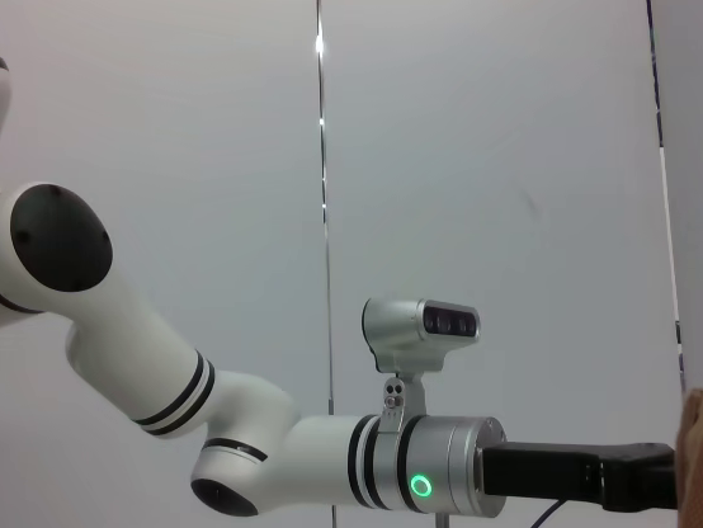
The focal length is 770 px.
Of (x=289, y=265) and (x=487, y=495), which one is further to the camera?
(x=289, y=265)

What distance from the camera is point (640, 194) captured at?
2.953 ft

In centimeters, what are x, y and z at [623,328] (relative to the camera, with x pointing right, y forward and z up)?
(31.3, 88.0, -7.4)

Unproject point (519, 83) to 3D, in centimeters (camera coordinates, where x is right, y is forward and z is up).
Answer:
(19.9, 90.8, 21.4)

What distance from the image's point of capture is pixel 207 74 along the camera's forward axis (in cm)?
86.8

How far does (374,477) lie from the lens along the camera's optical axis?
0.526 meters

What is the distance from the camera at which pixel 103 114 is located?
0.848 meters

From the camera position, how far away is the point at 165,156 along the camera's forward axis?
2.791 feet

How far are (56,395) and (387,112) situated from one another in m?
0.471

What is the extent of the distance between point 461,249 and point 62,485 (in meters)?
0.490

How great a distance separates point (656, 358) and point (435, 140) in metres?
0.357

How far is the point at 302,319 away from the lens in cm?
84.8

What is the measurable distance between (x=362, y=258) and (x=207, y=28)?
0.311 meters

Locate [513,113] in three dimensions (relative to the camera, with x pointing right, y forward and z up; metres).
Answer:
(0.190, 0.903, 0.177)

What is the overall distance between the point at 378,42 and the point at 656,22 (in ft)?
1.105

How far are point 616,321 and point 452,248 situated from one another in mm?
207

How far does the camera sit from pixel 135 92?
85.6 cm

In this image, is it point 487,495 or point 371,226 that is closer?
point 487,495

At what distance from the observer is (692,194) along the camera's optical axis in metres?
0.856

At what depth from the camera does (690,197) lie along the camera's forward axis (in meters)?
0.858
